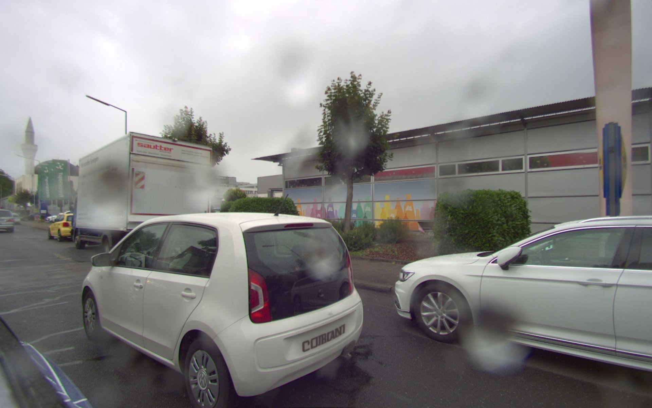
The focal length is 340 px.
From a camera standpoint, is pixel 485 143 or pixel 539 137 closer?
pixel 539 137

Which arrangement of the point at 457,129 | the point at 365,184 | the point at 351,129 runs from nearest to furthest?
the point at 351,129
the point at 457,129
the point at 365,184

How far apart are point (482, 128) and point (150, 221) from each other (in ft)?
48.6

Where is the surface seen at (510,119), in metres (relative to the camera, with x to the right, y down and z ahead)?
(7.81, -3.35, 13.97)

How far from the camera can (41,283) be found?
7.07 meters

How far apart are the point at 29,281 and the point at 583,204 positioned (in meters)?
16.9

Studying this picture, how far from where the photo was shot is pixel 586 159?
12453mm

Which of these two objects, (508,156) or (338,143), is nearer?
(338,143)

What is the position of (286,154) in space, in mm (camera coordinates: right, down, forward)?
(-2222, -3015, 21584)

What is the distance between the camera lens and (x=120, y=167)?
32.5 feet

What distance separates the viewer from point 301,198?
894 inches

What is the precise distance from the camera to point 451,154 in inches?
624

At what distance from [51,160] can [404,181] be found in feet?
117

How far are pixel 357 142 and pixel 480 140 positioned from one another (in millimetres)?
6686

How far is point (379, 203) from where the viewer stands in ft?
60.8

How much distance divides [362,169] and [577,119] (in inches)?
320

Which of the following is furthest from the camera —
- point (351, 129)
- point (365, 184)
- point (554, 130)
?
point (365, 184)

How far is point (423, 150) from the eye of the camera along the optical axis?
16.8 meters

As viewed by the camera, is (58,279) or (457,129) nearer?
(58,279)

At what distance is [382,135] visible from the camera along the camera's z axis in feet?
40.9

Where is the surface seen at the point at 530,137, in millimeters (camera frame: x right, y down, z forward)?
(8456, -2541, 13655)

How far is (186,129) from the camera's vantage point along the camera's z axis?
20460 millimetres

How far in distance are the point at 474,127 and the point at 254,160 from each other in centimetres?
1457
